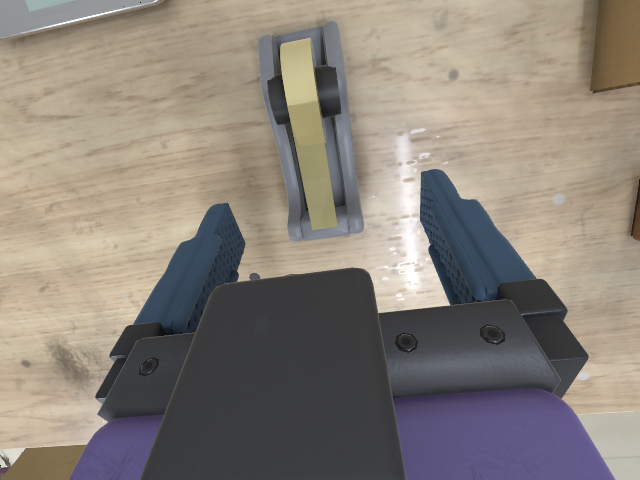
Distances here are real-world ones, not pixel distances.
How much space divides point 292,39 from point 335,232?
142 millimetres

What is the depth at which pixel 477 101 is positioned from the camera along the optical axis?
244 millimetres

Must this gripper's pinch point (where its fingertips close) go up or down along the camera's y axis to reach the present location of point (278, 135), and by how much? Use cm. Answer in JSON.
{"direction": "up", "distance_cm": 6.2}

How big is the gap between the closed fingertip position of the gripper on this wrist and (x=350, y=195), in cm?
8.5

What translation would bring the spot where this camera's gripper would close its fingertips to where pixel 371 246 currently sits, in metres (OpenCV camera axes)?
(0.046, 0.021, 0.130)

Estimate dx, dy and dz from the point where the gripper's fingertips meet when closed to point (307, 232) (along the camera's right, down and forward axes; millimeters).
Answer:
(-12, 10, 73)

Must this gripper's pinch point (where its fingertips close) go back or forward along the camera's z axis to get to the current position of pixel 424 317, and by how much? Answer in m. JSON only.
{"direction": "back", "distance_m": 0.087}

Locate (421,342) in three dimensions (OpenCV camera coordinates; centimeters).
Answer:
(2.2, 2.2, 6.6)

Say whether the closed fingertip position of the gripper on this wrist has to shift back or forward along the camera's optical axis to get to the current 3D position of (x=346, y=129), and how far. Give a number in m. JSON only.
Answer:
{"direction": "forward", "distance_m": 0.064}

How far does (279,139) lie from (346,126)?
50mm

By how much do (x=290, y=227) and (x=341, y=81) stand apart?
0.346 ft

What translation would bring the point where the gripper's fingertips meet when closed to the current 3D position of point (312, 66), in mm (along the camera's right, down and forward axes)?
(-7, -88, 24)

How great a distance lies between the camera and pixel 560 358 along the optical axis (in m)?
0.068

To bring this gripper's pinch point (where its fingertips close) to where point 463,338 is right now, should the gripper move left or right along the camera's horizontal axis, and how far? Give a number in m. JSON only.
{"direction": "right", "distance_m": 0.028}

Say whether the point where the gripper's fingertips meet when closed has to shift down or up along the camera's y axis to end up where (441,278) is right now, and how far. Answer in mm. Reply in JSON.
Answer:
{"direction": "down", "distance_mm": 31}

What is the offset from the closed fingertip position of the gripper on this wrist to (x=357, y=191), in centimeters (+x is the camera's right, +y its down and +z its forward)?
(2.7, -2.3, 8.1)

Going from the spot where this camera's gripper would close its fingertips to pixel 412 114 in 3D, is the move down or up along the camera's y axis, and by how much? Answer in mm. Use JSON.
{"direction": "up", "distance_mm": 88}

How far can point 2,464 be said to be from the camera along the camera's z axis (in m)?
1.785

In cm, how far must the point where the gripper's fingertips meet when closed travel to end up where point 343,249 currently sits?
13.7

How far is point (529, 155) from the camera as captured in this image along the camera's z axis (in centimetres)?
25.4
